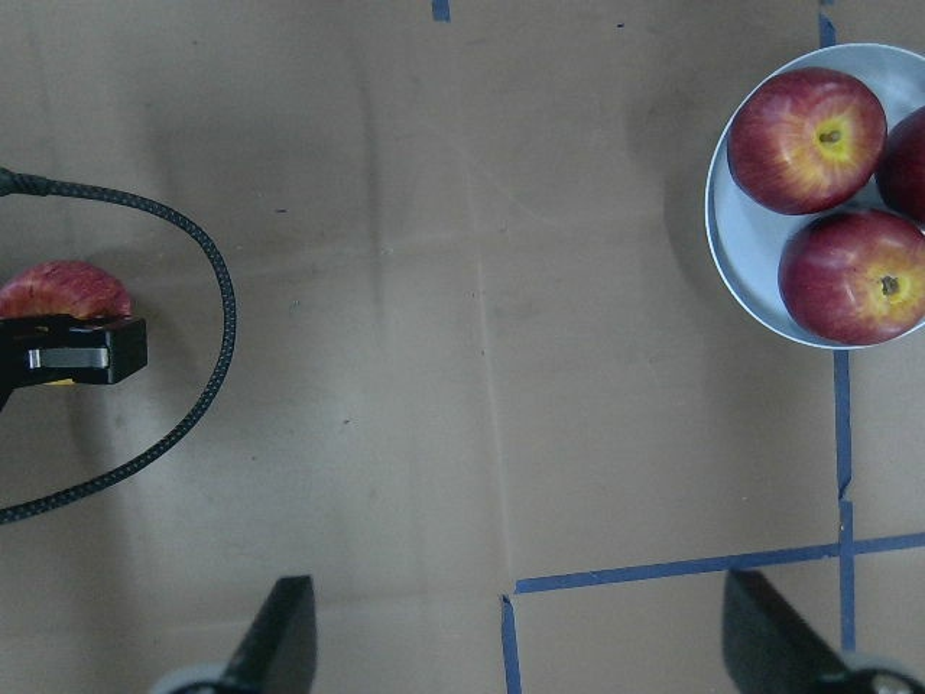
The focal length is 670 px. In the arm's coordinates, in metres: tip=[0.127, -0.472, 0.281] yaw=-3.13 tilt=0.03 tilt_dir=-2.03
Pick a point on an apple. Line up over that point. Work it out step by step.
Apple: at (807, 136)
Going straight down, the gripper lands at: (481, 406)
Offset right in the image ~ 0.172 m
Offset up in the image ~ 0.151 m
Image right, in the arm's axes = (cos(yaw), sin(yaw)) = (cos(-3.13), sin(-3.13)) = (-1.000, -0.012)
Image up, in the arm's axes = (-sin(yaw), cos(yaw)) = (0.012, -1.000)
Move = offset right * image right + offset up * image up = 0.172 * (-1.000, -0.012) + 0.151 * (0.012, -1.000) = (-0.170, -0.153) m
Goal = tip + move = (0.127, -0.472) + (-0.170, -0.153) = (-0.043, -0.625) m
Length of the move = sqrt((-0.170)**2 + (-0.153)**2) = 0.229 m
Lined up before the move (within 0.02 m)? 0.229 >= 0.02, so no
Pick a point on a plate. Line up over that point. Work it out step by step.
Plate: at (746, 234)
Going straight down, the gripper lands at: (481, 406)
Offset right in the image ~ 0.168 m
Offset up in the image ~ 0.107 m
Image right, in the arm's axes = (cos(yaw), sin(yaw)) = (cos(-3.13), sin(-3.13)) = (-1.000, -0.012)
Image up, in the arm's axes = (-sin(yaw), cos(yaw)) = (0.012, -1.000)
Move = offset right * image right + offset up * image up = 0.168 * (-1.000, -0.012) + 0.107 * (0.012, -1.000) = (-0.167, -0.109) m
Goal = tip + move = (0.127, -0.472) + (-0.167, -0.109) = (-0.040, -0.581) m
Length of the move = sqrt((-0.167)**2 + (-0.109)**2) = 0.199 m
Lined up before the move (within 0.02 m)? 0.199 >= 0.02, so no
